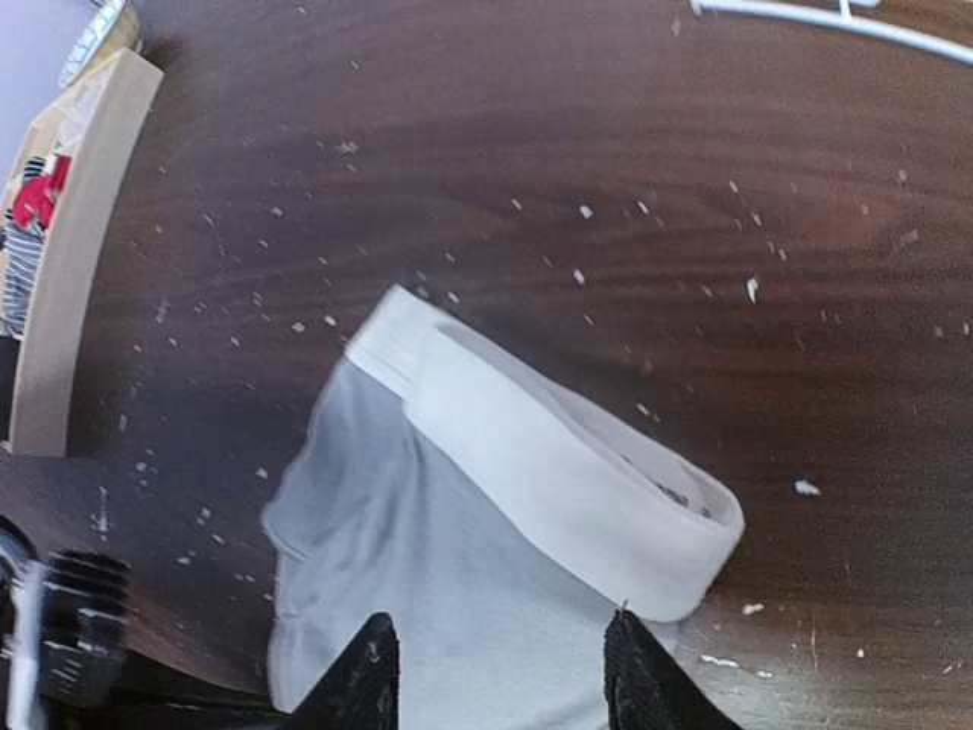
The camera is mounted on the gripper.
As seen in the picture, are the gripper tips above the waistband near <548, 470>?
No.

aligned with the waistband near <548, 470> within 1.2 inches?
Yes

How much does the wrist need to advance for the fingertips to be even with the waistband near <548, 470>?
Approx. 2.6 inches.

